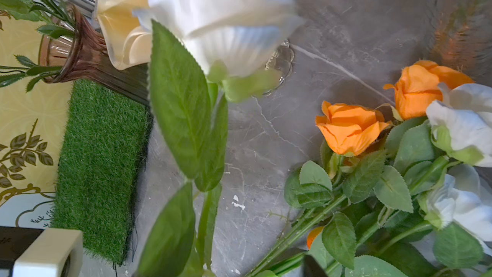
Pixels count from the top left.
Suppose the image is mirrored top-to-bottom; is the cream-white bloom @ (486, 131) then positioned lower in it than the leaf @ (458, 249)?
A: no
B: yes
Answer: B
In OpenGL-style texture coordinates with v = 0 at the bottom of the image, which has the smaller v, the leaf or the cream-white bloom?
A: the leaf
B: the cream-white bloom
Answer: A
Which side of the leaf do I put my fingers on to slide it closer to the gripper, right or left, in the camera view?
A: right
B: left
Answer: A
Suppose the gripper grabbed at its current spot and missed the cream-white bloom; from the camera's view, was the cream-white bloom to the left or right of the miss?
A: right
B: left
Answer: A
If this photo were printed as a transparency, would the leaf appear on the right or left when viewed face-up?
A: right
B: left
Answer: A
